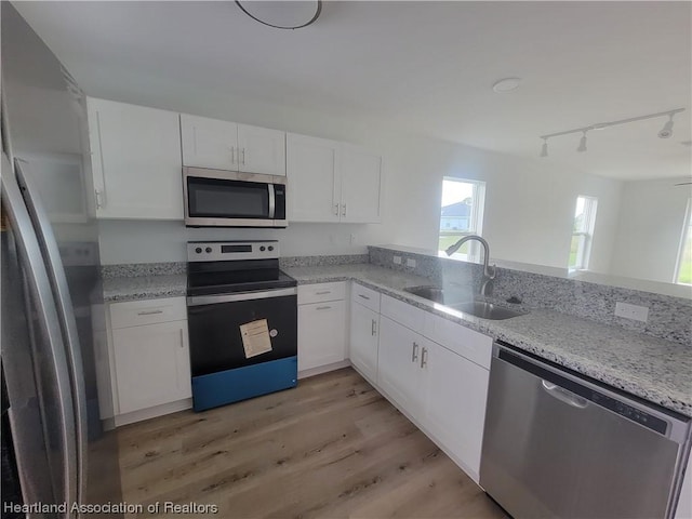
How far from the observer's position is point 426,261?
2.47m

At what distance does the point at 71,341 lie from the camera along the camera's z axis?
0.68 metres

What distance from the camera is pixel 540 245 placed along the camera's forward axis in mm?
4949

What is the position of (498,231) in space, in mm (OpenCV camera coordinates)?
(2335, -421, 4383)

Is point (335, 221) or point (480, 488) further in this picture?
point (335, 221)

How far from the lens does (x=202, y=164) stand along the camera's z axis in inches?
81.8

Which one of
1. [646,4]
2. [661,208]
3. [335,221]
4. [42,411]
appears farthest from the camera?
[661,208]

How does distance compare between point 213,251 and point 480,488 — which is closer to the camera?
point 480,488

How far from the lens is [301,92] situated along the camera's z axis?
2342 mm

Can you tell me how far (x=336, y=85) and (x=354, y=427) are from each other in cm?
248

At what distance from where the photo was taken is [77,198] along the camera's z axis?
85 centimetres

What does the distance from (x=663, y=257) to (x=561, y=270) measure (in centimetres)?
637

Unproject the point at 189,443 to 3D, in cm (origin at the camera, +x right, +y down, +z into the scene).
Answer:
(-96, 113, 176)

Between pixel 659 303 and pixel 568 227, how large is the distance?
496 centimetres

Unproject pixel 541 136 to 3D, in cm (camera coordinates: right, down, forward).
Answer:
(227, -142, 333)

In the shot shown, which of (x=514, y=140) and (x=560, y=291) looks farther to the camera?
(x=514, y=140)

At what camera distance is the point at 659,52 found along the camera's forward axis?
5.46 feet

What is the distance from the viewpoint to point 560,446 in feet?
3.68

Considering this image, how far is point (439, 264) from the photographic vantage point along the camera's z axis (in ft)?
7.63

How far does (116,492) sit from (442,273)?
216cm

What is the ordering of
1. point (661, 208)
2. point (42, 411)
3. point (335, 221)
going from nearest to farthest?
point (42, 411) → point (335, 221) → point (661, 208)

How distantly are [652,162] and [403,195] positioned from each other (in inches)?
162

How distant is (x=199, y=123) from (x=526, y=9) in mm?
2025
